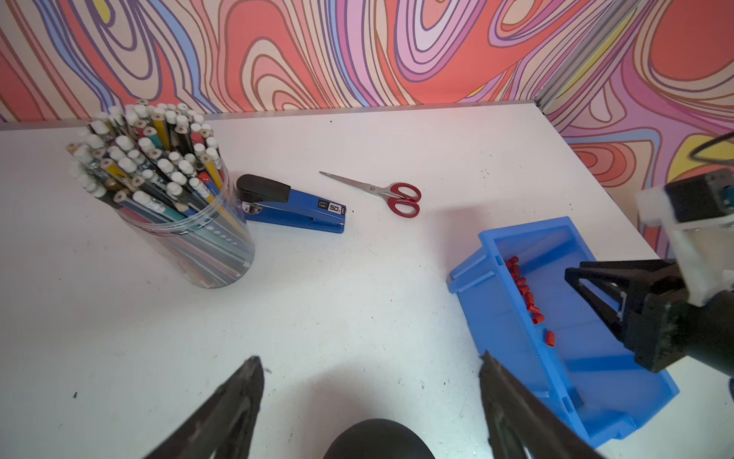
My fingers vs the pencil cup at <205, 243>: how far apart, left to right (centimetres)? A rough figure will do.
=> Looks like 15 centimetres to the left.
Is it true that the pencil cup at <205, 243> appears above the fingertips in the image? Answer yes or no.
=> Yes.
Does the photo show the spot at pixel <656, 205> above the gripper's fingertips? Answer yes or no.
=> Yes.
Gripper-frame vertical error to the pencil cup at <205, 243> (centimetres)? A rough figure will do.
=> The up/down offset of the pencil cup at <205, 243> from the tool axis, in the gripper frame, is 3 centimetres down.
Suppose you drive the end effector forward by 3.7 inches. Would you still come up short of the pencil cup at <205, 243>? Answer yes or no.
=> yes
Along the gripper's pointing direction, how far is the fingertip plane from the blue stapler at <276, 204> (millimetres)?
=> Around 255 millimetres to go.
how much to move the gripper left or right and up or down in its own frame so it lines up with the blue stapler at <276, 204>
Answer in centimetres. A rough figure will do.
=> It's 12 centimetres to the left and 4 centimetres down in the gripper's frame.
